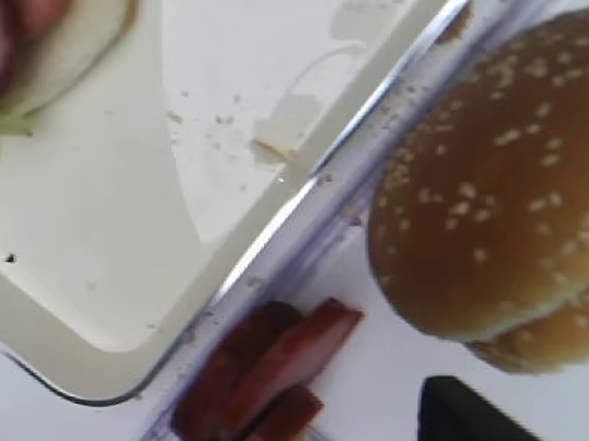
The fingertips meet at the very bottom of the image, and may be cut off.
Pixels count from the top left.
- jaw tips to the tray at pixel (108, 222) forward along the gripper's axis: 16.0 centimetres
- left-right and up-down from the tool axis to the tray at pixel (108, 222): left 3.5 centimetres, down 2.5 centimetres
